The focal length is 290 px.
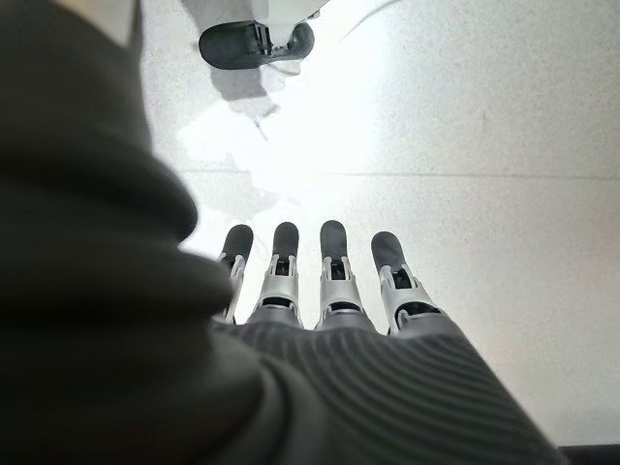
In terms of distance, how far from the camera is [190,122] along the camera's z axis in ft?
1.691

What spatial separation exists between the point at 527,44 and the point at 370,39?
249mm

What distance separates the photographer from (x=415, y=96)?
48.6cm

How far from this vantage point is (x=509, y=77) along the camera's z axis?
0.467m

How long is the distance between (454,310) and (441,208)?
0.240m

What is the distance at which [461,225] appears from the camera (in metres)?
0.561

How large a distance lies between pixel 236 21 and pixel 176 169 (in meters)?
0.264

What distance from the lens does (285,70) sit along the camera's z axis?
0.483 metres

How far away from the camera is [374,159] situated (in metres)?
0.529

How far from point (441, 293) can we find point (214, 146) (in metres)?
0.552

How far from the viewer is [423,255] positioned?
590 millimetres

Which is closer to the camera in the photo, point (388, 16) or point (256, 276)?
point (388, 16)

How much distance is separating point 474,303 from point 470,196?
24.3cm

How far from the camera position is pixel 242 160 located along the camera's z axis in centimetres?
53.9

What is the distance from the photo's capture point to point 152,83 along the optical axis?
493 mm

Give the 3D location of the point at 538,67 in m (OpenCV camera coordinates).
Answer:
(0.409, -0.273, 0.459)

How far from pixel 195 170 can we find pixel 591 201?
0.745 m

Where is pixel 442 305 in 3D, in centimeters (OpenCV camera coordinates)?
(34.0, 15.3, 62.9)

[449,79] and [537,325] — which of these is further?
[537,325]

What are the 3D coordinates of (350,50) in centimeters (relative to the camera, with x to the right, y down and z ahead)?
(10.5, -30.1, 46.9)
